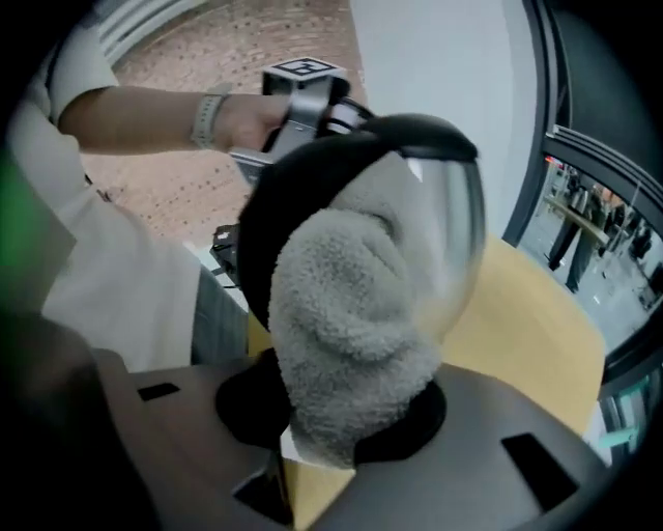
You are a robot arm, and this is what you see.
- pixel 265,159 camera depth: 11.4 cm
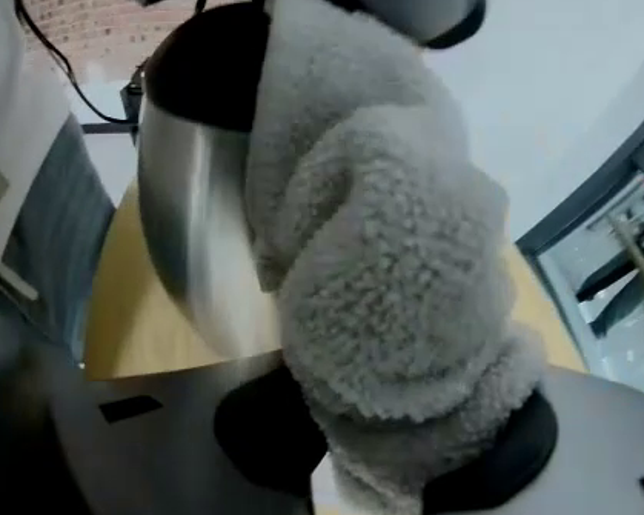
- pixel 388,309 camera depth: 5.8 cm
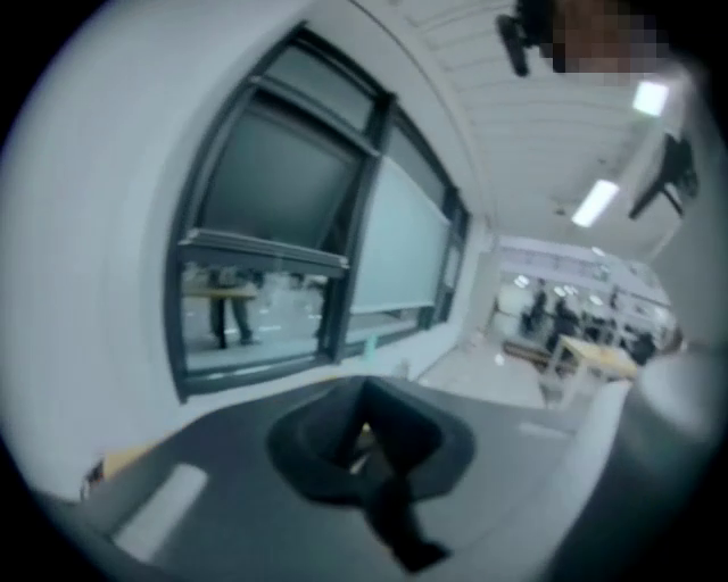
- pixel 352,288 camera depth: 108.0 cm
